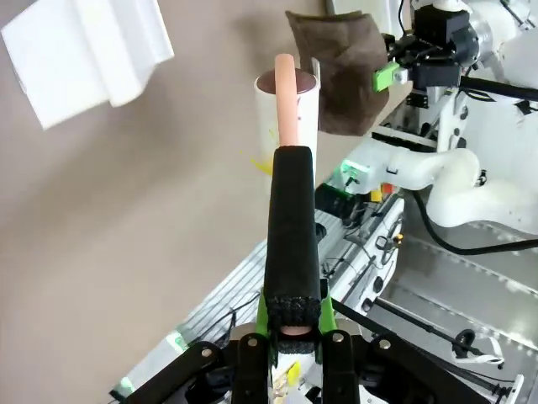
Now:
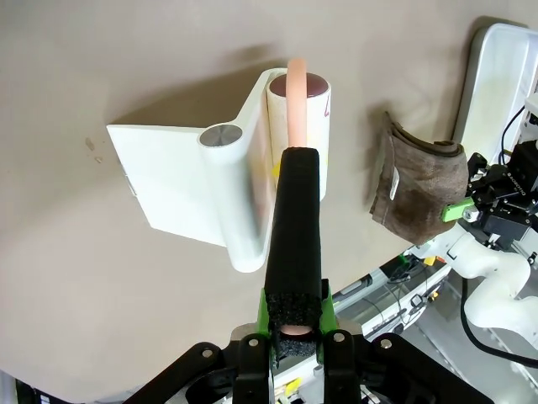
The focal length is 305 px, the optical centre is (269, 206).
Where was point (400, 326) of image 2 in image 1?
[378, 280]
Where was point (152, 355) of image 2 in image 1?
[100, 338]
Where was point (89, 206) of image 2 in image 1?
out of view
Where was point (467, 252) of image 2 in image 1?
[406, 162]
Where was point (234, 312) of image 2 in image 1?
[170, 255]
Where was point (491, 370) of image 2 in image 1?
[490, 298]
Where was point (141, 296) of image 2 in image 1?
[55, 237]
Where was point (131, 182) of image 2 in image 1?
[19, 81]
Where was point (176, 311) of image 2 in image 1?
[101, 259]
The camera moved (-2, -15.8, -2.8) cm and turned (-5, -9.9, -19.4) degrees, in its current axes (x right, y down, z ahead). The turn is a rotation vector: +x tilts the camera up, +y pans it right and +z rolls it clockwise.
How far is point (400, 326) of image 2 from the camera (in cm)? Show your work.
In image 1: (378, 280)
Lens distortion: too large to triangulate
Depth by eye: about 125.9 cm
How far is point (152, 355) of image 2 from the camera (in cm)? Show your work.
In image 1: (100, 338)
Lens distortion: too large to triangulate
Depth by eye: about 40.2 cm
